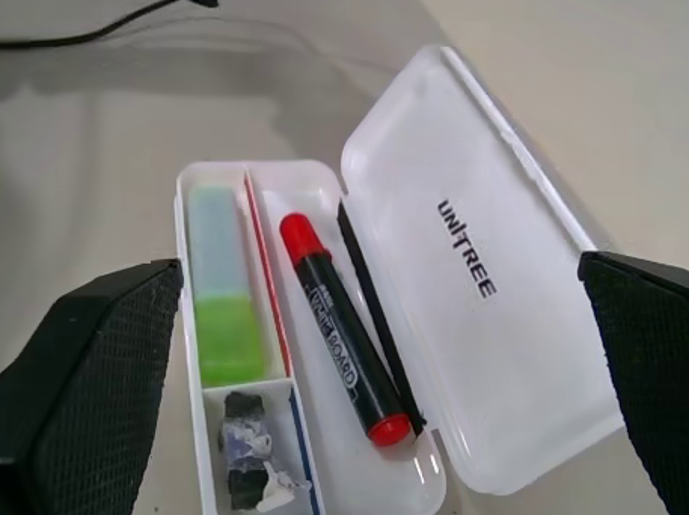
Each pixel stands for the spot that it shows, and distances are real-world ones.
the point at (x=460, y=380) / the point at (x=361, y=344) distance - 4.3 cm
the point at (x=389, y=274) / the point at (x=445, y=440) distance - 8.2 cm
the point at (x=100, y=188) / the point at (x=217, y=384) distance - 14.6 cm
